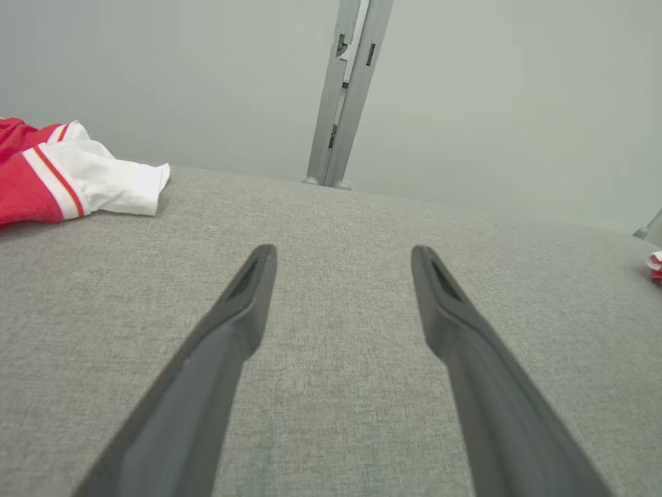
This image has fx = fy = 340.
The point at (454,168) is further than the point at (164,138) by how much? Tell me briefly.
In this image, the point at (454,168) is behind the point at (164,138) by roughly 131 millimeters.

The point at (594,39) is further than the point at (125,56) by how much? Tell me briefly.
In this image, the point at (594,39) is behind the point at (125,56) by roughly 90 millimeters.

The point at (652,181) is further than the point at (244,410) by how much? Tell me briefly.
In this image, the point at (652,181) is behind the point at (244,410) by roughly 678 millimeters.

Checking: how far is the point at (36,334) from my camera right now? Tell me briefly.
The point at (36,334) lies at roughly 167 millimeters from the camera.

